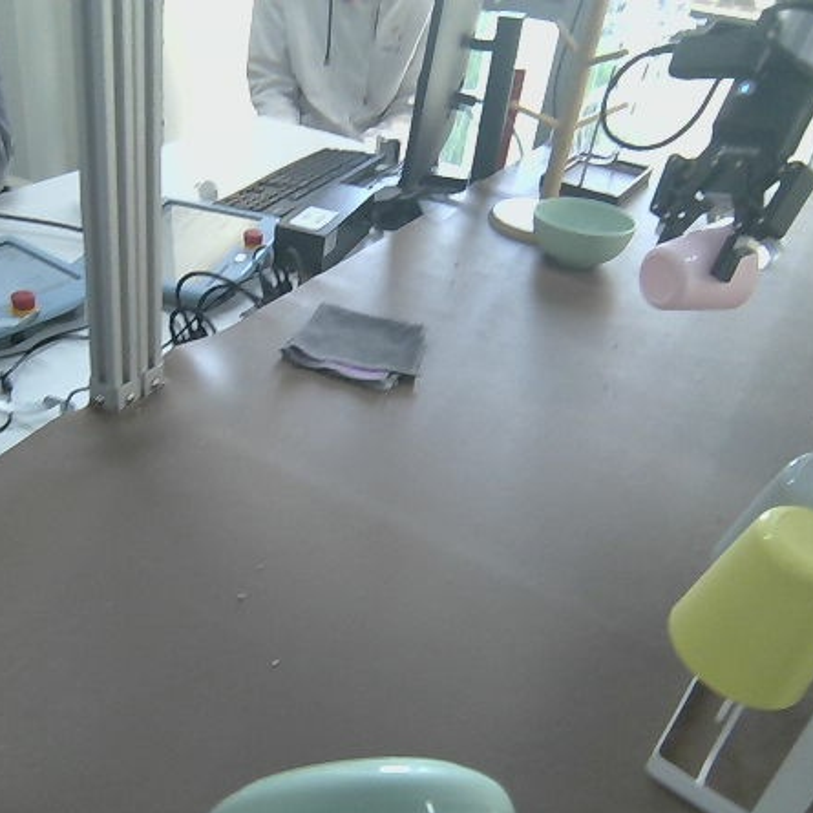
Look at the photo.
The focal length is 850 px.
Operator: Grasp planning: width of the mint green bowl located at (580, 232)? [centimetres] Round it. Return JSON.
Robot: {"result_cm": 11}
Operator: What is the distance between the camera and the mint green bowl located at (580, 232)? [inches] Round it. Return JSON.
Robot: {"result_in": 39}
